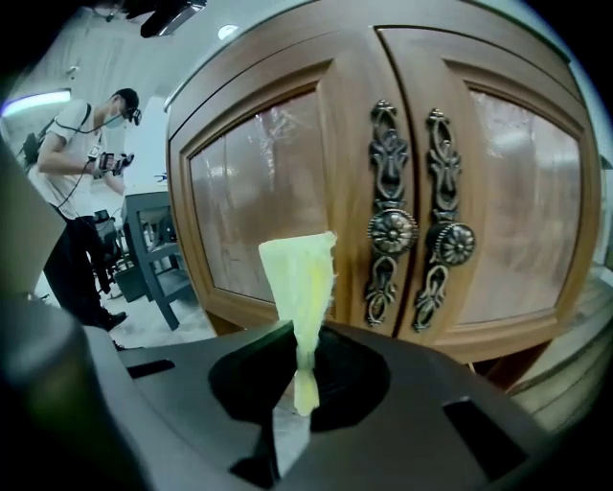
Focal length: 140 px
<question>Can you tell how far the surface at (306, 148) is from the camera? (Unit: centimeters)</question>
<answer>around 8.3 cm</answer>
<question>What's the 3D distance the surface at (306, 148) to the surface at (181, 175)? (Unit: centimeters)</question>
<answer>around 17.6 cm</answer>
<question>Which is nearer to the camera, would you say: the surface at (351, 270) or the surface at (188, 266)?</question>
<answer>the surface at (351, 270)</answer>
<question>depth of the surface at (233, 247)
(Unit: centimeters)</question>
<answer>around 13.8 cm</answer>
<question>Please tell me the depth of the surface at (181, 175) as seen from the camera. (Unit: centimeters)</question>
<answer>around 14.2 cm</answer>
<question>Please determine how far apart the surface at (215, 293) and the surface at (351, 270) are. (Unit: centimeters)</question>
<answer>around 18.3 cm</answer>
